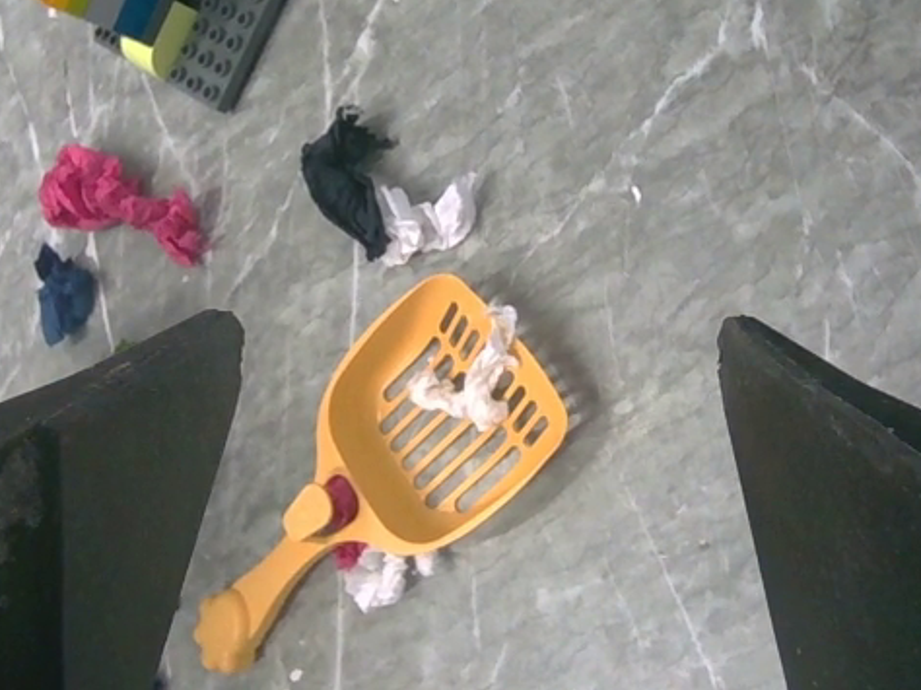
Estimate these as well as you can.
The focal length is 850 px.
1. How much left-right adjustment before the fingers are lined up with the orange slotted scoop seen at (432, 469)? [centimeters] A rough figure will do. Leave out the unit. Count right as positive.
-3
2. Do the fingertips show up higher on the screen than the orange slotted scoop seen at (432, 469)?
yes
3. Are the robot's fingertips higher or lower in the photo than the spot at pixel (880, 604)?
higher
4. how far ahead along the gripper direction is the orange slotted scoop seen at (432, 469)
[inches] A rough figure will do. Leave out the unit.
3
